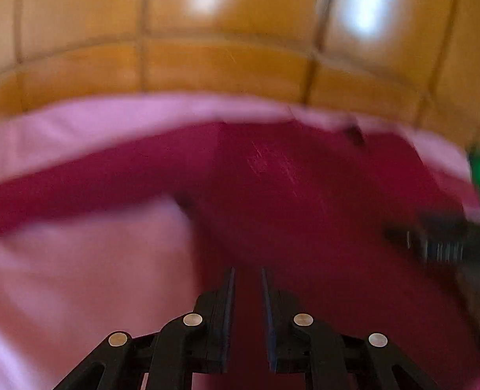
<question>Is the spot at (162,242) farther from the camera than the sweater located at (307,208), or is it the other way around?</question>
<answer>The sweater located at (307,208).</answer>
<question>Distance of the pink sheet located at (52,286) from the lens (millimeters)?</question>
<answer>Around 140 mm.</answer>
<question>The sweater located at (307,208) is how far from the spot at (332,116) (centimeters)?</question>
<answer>Around 35.8 cm.</answer>
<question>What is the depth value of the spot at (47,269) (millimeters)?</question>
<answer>Around 149 mm.</answer>
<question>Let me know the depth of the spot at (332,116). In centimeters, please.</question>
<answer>Around 50.6 cm.</answer>
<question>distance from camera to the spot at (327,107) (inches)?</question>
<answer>Around 23.0 in.</answer>
